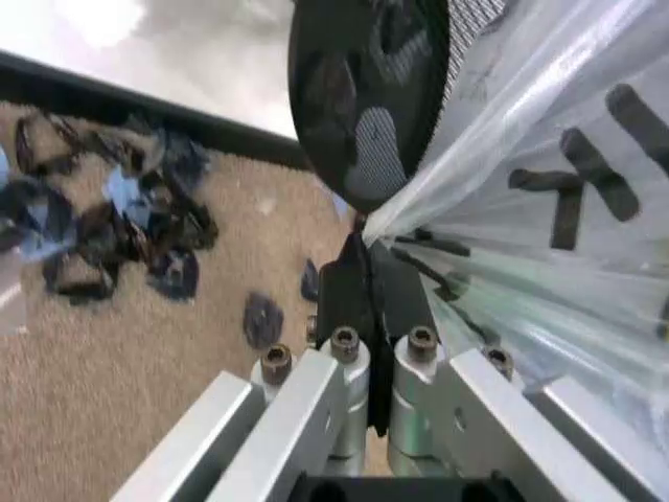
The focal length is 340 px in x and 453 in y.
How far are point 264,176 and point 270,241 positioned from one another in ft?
0.27

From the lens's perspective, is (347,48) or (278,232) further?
(278,232)

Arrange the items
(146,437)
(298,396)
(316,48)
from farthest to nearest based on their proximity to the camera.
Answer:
(146,437)
(316,48)
(298,396)

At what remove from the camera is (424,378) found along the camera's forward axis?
84 millimetres

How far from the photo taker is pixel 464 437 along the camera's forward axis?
0.07 m

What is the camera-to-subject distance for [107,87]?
1.239ft

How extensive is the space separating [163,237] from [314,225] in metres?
0.24

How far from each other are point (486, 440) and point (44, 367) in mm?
395

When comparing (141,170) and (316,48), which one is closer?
(316,48)

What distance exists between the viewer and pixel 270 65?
0.40 metres

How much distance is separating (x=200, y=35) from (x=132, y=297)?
0.745ft

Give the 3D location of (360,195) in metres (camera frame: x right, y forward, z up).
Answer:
(0.026, 0.328, 0.042)

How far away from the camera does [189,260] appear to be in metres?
0.43

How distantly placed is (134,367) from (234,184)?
0.23 meters

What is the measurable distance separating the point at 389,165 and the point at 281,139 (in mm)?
241

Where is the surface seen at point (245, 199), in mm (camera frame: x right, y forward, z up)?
(-130, 502, 59)

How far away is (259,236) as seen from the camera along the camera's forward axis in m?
0.50

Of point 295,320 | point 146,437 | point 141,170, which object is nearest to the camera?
point 146,437

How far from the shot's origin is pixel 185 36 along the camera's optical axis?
0.35 m

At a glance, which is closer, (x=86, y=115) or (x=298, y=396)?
(x=298, y=396)

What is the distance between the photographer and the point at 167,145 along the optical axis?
1.448ft

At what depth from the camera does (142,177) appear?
0.41 m

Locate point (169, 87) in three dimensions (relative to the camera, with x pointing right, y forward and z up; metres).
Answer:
(-0.195, 0.403, 0.148)
